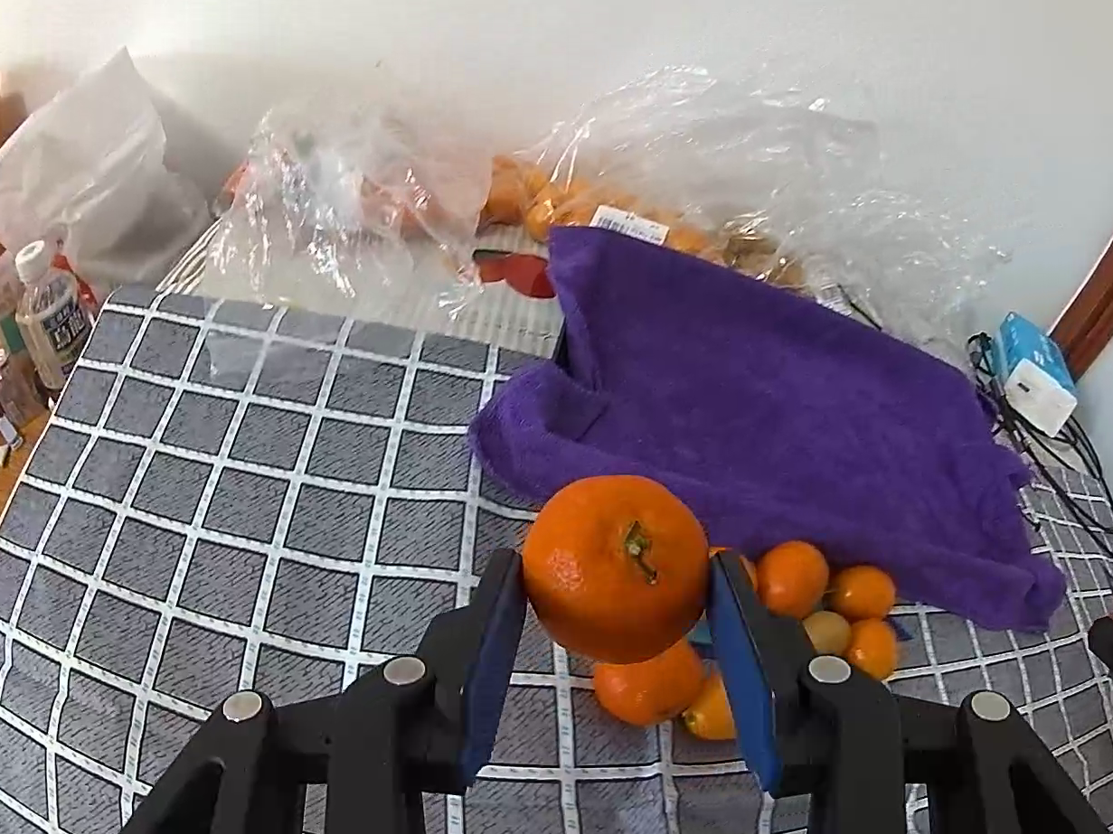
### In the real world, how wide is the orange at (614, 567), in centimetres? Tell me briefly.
The orange at (614, 567): about 3.8 cm.

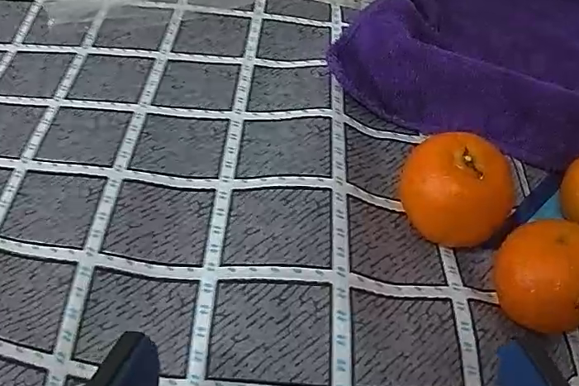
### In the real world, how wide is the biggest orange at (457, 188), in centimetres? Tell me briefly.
The biggest orange at (457, 188): about 4.2 cm.

